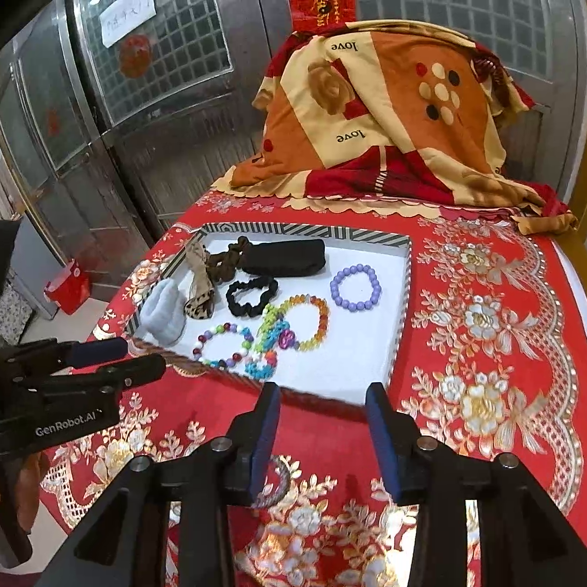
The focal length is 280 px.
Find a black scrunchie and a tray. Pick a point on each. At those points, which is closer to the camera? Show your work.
Black scrunchie: pixel (239, 310), depth ≈ 32.7 cm
Tray: pixel (356, 353), depth ≈ 28.3 cm
Comparison: 28.3 < 32.7
Answer: tray
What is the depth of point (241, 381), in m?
0.263
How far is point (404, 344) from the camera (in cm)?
28.6
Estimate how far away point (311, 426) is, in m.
0.246
